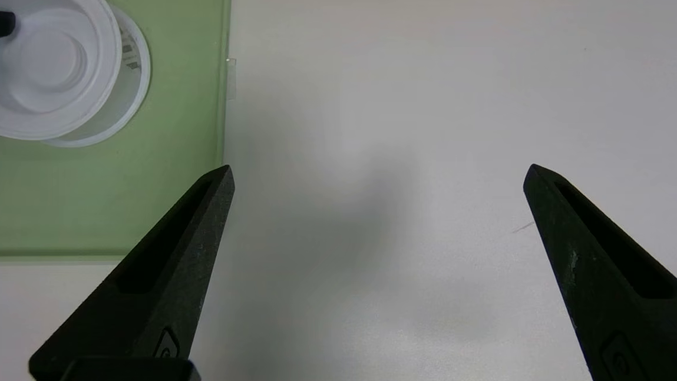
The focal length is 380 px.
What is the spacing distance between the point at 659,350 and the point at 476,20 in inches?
10.40

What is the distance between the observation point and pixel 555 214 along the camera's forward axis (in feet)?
0.31

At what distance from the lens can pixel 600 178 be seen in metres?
0.25

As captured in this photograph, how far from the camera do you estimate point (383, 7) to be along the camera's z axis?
27.7 cm

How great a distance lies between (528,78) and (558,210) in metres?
0.20

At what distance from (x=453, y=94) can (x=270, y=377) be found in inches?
8.60

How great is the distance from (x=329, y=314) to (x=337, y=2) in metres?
0.22

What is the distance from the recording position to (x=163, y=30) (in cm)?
27.7

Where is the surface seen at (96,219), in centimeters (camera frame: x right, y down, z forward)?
(-15.8, 1.9, 25.1)

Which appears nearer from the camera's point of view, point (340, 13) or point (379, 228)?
point (379, 228)

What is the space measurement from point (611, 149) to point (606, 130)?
0.044ft

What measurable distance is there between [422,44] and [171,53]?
0.18 metres

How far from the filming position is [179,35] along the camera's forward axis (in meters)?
0.28

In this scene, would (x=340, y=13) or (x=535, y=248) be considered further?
(x=340, y=13)

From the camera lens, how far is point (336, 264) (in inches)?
9.52

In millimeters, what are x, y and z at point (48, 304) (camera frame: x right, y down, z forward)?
(-184, 72, 243)

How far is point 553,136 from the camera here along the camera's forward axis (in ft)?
0.83

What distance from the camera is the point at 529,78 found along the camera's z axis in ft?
0.86

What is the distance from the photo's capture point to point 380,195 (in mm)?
250

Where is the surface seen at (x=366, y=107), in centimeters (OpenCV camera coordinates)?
(2.0, -5.7, 26.2)

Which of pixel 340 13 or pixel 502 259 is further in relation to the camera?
pixel 340 13
